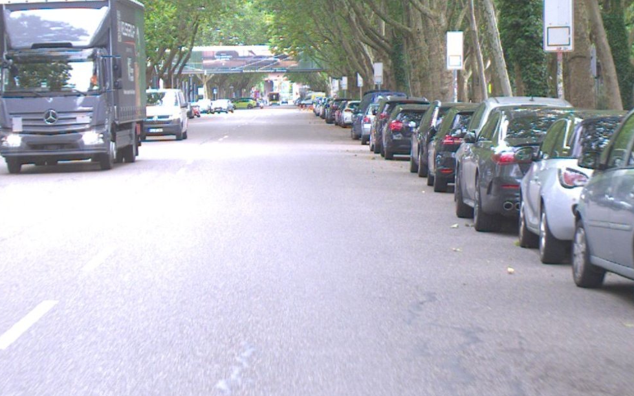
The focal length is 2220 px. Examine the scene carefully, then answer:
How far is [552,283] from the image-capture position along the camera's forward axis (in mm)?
19140

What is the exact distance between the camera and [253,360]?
499 inches

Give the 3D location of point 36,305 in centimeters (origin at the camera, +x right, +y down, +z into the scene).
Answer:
(-204, 78, 1610)

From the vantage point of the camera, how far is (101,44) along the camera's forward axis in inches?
1852

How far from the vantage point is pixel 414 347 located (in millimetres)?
13570

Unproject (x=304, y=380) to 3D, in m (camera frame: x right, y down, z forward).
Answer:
(-0.07, 0.97, 11.89)

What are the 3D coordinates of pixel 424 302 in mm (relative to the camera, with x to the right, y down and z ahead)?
(811, 780, 16727)

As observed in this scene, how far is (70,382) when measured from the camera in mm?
11731

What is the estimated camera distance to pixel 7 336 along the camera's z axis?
14.0 m

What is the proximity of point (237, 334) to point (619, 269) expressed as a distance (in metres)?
4.70

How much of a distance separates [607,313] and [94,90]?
102ft

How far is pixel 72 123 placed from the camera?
46.7m

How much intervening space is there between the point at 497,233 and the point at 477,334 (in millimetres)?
11315

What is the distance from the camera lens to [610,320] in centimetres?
1586

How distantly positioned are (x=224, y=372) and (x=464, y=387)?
1.34 m

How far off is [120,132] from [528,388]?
35.3 metres

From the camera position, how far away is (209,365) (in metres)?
12.6
